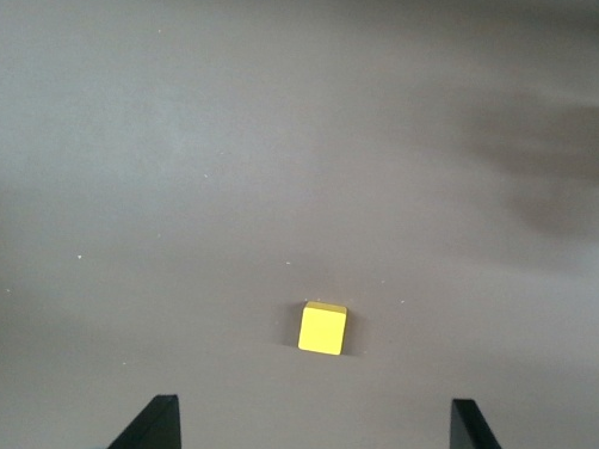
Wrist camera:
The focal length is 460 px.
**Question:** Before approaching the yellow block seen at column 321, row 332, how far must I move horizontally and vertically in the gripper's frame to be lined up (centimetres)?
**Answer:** 1.9 centimetres left, 8.8 centimetres down

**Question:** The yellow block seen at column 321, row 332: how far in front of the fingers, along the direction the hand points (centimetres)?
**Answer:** 36.4 centimetres

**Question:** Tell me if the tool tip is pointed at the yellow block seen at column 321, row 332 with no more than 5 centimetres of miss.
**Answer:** nope

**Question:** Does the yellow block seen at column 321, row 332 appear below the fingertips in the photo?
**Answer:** nope

